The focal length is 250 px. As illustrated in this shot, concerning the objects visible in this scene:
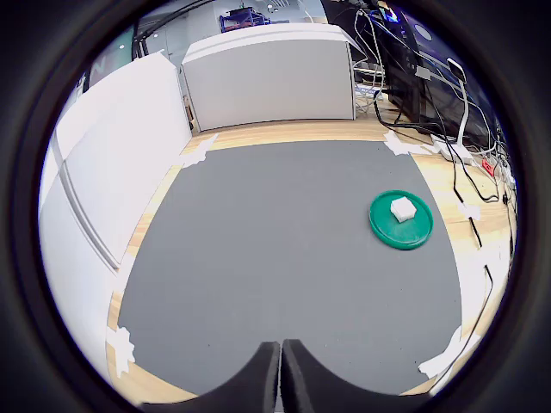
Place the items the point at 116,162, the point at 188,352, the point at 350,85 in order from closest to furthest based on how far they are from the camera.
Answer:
the point at 188,352, the point at 116,162, the point at 350,85

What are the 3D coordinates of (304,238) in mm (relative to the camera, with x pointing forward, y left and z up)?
(250, -27, -26)

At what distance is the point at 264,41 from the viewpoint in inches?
12.57

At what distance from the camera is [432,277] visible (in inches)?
7.20

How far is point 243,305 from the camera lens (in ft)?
0.673

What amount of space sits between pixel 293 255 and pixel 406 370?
0.596ft

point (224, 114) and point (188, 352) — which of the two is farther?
point (224, 114)

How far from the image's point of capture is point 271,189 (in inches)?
12.34

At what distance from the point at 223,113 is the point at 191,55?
0.177 m

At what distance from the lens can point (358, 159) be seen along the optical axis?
0.334m

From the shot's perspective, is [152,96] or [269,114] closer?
[152,96]

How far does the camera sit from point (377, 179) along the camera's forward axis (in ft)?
0.975

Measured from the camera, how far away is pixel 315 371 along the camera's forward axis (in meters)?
0.049

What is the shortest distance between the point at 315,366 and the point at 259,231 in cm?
21.9

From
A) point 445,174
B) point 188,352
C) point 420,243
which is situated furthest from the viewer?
point 445,174

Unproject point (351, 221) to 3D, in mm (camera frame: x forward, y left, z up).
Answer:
(255, -79, -9)

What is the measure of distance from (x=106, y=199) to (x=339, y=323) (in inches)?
12.02

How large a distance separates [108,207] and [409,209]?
0.376 metres

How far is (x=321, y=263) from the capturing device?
0.225m

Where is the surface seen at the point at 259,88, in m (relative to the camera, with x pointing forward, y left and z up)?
(0.408, 0.035, 0.241)

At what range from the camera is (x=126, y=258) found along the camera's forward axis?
26.5cm

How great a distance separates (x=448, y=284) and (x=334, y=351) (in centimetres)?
13.8

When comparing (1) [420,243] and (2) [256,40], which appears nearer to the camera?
(1) [420,243]
